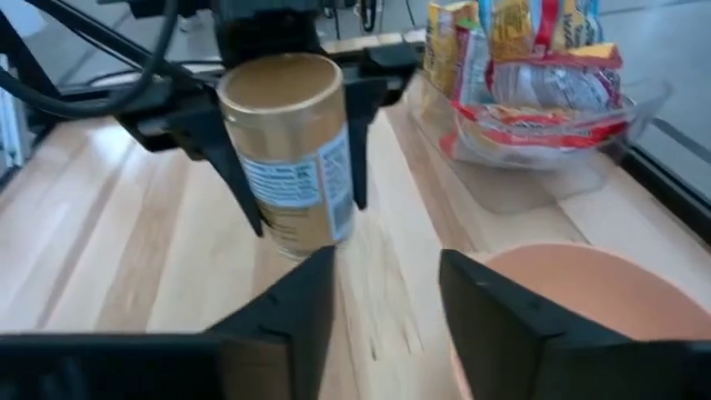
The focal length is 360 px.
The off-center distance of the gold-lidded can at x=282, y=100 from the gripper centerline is four centimetres to the left.
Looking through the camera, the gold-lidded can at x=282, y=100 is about sixteen centimetres away.
